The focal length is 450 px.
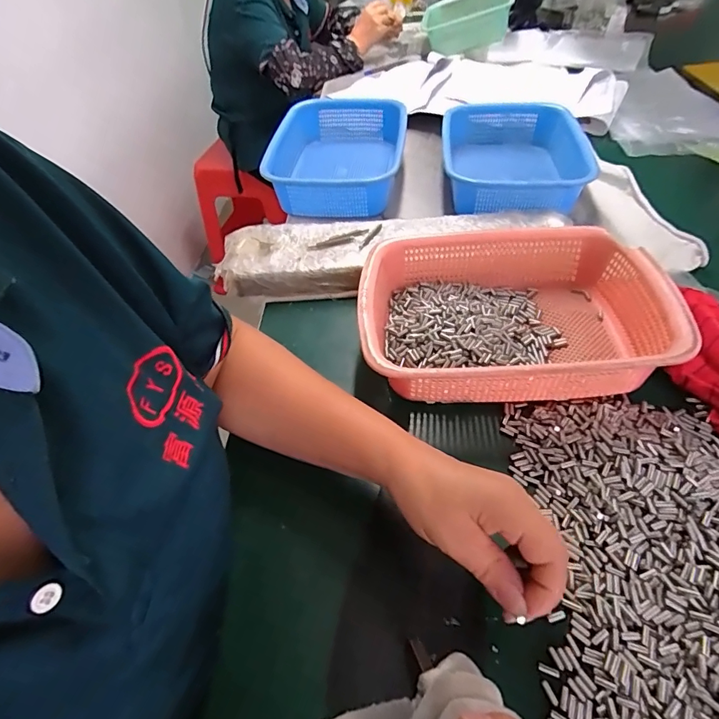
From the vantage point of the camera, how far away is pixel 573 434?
0.399 meters

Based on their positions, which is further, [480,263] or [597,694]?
[480,263]

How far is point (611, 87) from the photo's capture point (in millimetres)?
852

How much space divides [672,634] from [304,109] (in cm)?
84.3

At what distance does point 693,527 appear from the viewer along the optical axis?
340mm

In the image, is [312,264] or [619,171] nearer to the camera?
[312,264]

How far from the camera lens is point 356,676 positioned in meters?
0.291

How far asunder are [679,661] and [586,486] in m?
0.124

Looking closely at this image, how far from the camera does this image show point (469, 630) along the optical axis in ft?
1.042

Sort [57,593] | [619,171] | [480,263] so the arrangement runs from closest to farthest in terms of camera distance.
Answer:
[57,593], [480,263], [619,171]

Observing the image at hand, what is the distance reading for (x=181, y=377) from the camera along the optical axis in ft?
0.883

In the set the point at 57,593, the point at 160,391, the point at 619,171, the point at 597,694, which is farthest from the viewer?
the point at 619,171

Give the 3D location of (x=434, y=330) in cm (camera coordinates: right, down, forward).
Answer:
(7.9, -3.0, 46.7)

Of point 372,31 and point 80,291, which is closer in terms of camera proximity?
point 80,291

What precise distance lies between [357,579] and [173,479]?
0.172 metres

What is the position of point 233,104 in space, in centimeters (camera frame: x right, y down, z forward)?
(-34.0, -68.8, 120.7)

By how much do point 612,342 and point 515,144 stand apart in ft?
1.578

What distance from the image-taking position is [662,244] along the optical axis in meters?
0.601

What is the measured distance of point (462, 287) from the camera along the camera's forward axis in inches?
21.25

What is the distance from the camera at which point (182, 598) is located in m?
0.253

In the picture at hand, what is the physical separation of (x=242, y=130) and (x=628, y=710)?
1385mm

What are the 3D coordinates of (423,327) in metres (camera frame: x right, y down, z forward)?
(0.068, -0.033, 0.473)

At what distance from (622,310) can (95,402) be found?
1.639 ft
